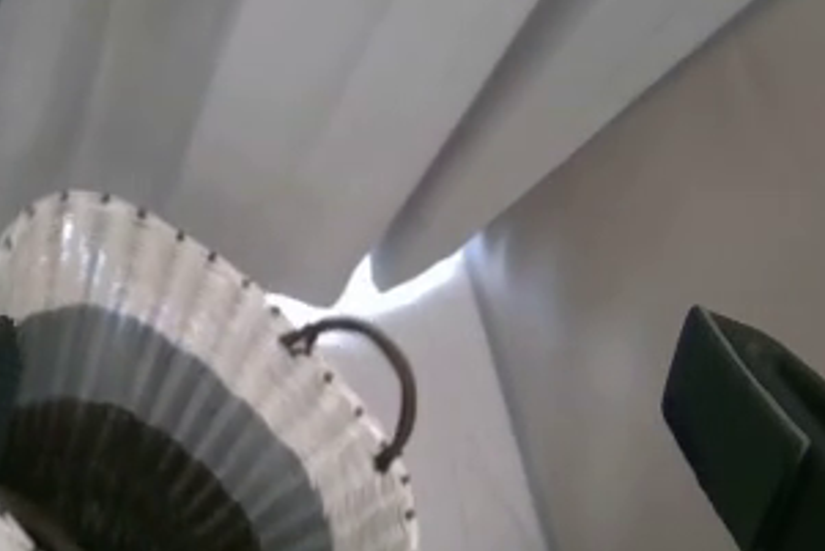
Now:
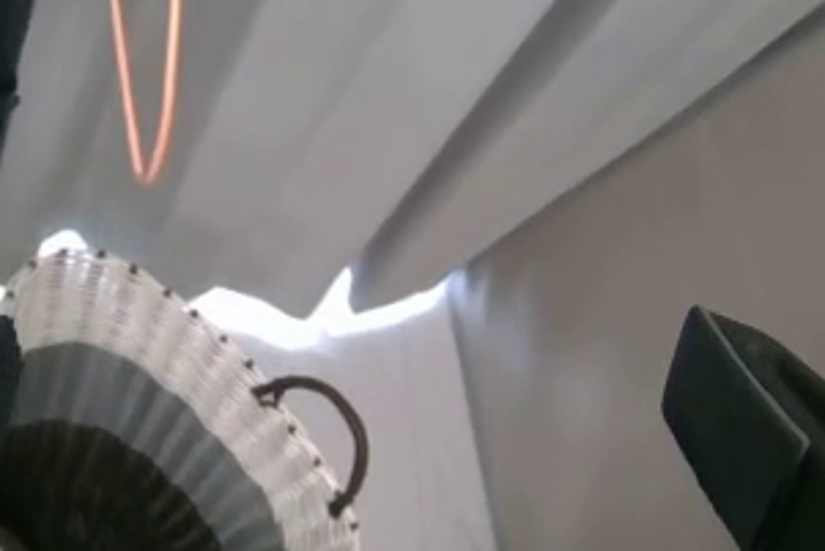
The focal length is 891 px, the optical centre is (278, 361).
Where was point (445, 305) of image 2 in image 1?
[465, 273]
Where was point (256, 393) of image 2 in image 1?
[285, 342]
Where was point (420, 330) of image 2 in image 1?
[444, 304]
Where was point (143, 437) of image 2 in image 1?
[160, 409]
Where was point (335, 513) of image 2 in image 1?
[382, 468]
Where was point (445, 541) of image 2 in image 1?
[483, 513]
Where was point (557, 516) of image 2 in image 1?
[601, 478]
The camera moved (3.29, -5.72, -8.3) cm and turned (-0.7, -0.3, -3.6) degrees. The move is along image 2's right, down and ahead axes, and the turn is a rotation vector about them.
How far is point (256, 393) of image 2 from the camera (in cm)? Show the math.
Match in image 1: (285, 342)
Lens distortion: small
With the camera's turn undone = (285, 342) rotated by (0.7, 0.3, 3.6) degrees = (291, 332)
Shift in y = 332 - 393 = -61 px
Pixels from centre = 332 - 361 = -29 px
Depth = (focal length · move down - pixels from centre · move ahead) / shift = (891 · (-5.72) - (-29) · (-8.3)) / (-61) = (-5096.52 - 240.7) / (-61) = -5337.22 / (-61) = 87.5 cm
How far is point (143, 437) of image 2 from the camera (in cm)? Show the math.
Match in image 1: (160, 409)
Lens distortion: small
With the camera's turn undone = (160, 409) rotated by (0.7, 0.3, 3.6) degrees = (162, 391)
Shift in y = 391 - 437 = -46 px
Pixels from centre = 391 - 361 = 30 px
Depth = (focal length · move down - pixels from centre · move ahead) / shift = (891 · (-5.72) - 30 · (-8.3)) / (-46) = (-5096.52 - (-249)) / (-46) = -4847.52 / (-46) = 105.4 cm
